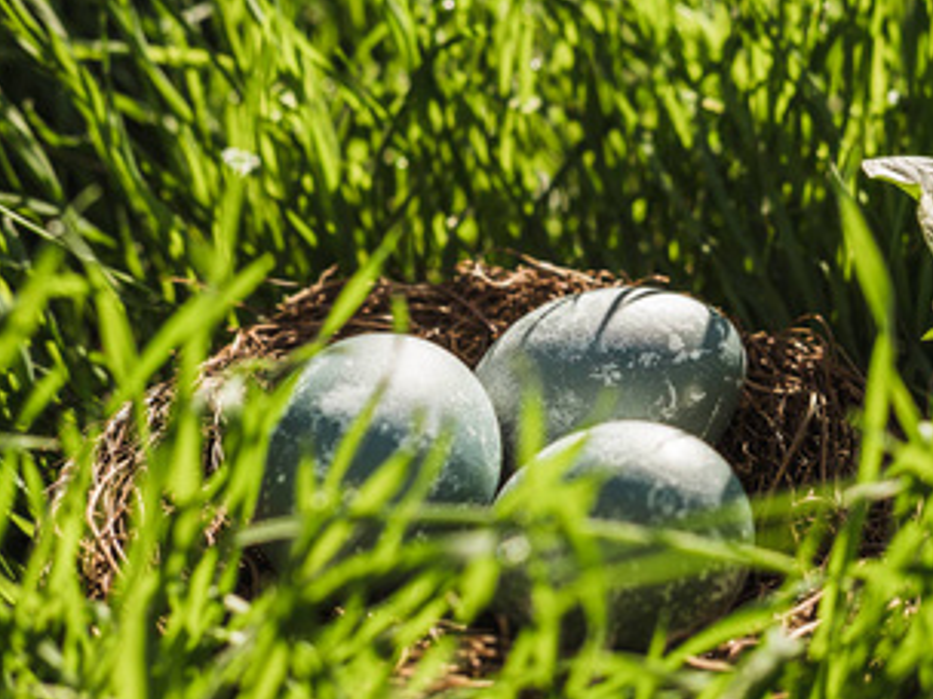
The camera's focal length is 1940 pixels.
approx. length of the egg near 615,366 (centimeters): 5.5
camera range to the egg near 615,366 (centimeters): 39.6
